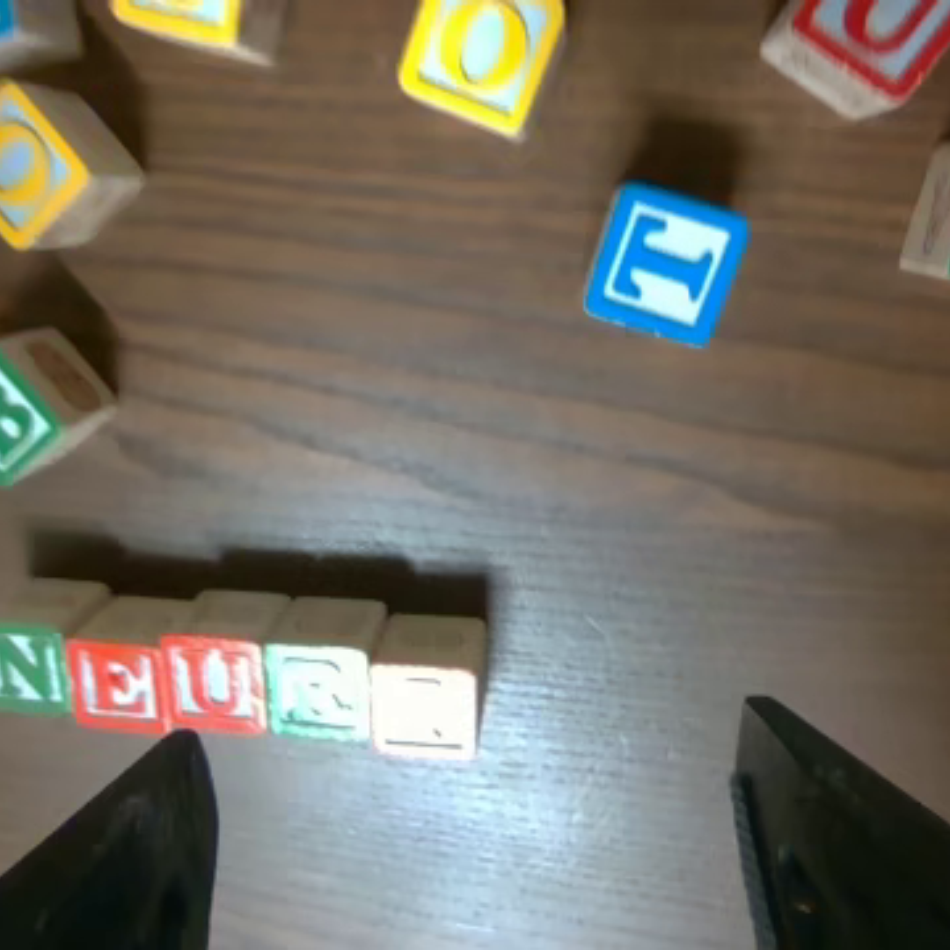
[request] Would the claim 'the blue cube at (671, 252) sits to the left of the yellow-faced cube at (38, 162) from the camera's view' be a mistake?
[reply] yes
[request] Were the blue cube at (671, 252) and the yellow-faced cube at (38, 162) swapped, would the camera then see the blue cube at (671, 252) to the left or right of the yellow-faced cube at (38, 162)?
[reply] left
